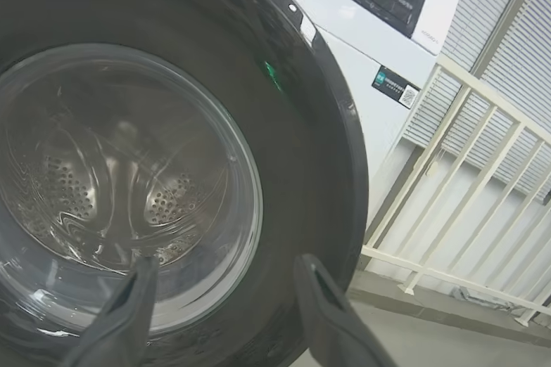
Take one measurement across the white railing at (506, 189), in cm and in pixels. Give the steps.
Actual span ≈ 77.4 cm
Edge pixels: (437, 280), (549, 134)
Span in pixels = √((549 − 437)² + (280 − 134)²) = 184 px
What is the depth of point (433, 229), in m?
1.563
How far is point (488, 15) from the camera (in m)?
1.226
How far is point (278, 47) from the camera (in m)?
0.278
